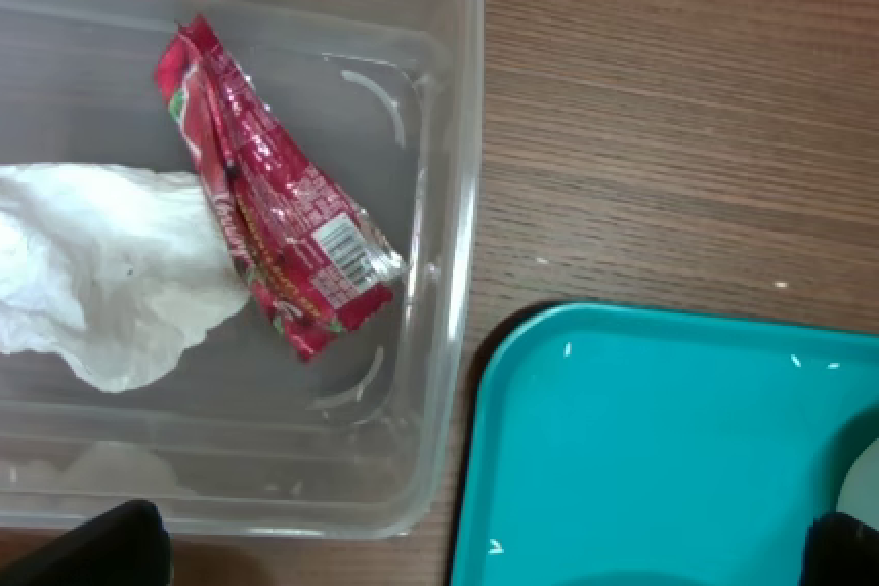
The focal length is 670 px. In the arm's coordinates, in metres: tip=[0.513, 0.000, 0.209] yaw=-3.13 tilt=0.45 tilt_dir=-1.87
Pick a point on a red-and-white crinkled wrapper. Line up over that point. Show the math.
Red-and-white crinkled wrapper: pixel (318, 263)
Going straight down, the gripper lands at: (432, 404)
Error right in the image ~ -0.042 m
Error up in the image ~ 0.045 m
Image right, in the arm's axes = (cos(yaw), sin(yaw)) = (cos(-3.13), sin(-3.13)) = (-1.000, -0.012)
Image up, in the arm's axes = (-sin(yaw), cos(yaw)) = (0.012, -1.000)
Move = error right * image right + error up * image up = -0.042 * (-1.000, -0.012) + 0.045 * (0.012, -1.000) = (0.043, -0.044) m
Target = tip + move = (0.513, 0.000) + (0.043, -0.044) = (0.556, -0.044) m
Distance to move = sqrt(0.043**2 + (-0.044)**2) = 0.062 m
Lined up before the move (within 0.02 m)? 0.062 >= 0.02, so no
